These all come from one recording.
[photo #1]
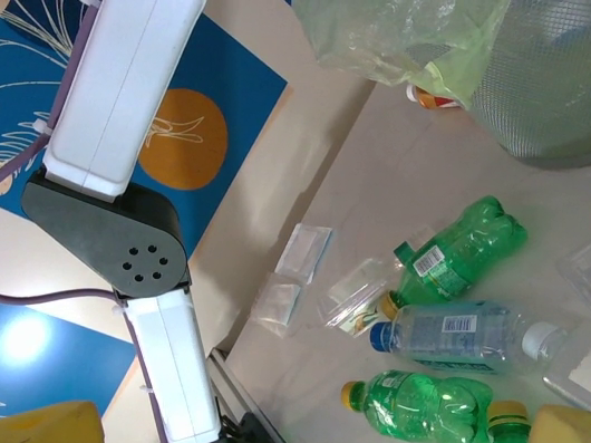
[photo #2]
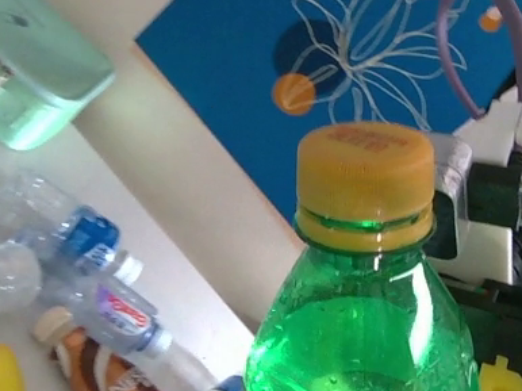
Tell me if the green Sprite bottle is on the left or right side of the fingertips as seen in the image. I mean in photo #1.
Right.

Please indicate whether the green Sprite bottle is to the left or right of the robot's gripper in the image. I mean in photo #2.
Right.

